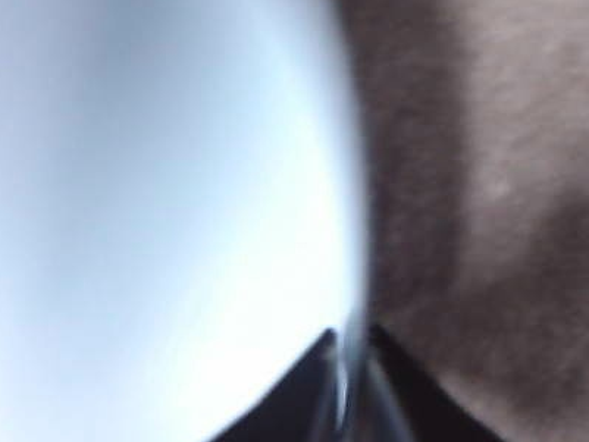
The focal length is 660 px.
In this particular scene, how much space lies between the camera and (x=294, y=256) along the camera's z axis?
148 mm

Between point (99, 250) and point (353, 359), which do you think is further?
point (99, 250)

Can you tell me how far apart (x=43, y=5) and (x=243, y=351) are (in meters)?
0.10

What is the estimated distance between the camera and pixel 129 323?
6.67 inches

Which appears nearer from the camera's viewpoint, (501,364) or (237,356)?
(501,364)

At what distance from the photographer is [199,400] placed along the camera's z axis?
0.16 metres

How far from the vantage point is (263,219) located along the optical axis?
0.495 feet

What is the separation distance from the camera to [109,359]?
0.17m

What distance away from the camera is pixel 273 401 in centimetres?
9.8

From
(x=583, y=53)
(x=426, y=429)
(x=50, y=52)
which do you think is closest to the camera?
(x=426, y=429)

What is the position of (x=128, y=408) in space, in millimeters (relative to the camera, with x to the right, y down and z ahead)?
(-41, 47, 169)

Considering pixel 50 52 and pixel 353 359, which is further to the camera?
pixel 50 52

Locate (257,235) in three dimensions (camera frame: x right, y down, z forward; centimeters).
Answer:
(-0.8, 0.3, 15.2)

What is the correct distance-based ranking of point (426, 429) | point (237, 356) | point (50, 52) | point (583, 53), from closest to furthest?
1. point (426, 429)
2. point (583, 53)
3. point (237, 356)
4. point (50, 52)

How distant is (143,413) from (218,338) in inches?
1.14

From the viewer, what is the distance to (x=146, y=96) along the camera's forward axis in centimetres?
16.4

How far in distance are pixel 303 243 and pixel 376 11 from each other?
0.05m

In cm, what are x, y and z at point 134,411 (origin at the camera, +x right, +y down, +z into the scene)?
(-3.9, 4.7, 16.8)

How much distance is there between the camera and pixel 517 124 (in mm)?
122

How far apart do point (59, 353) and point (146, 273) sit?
0.04 metres

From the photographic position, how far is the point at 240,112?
152 mm

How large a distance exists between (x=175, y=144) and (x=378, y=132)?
0.05m

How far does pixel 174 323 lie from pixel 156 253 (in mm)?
18
